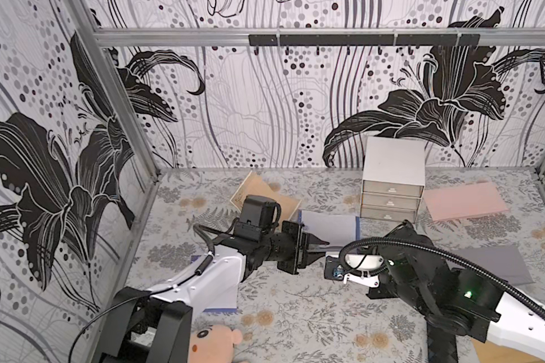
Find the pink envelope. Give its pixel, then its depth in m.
(466, 200), 1.161 m
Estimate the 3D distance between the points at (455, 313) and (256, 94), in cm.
78.3
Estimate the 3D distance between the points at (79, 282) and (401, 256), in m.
0.765
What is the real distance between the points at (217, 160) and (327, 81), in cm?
42.4
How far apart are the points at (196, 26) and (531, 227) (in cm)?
97.6
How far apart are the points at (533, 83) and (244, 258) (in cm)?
87.2
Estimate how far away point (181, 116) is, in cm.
112.1
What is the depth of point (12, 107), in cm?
71.6
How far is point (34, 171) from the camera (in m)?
0.770
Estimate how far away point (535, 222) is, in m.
1.116
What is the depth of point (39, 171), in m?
0.786
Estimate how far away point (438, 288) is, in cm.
54.8
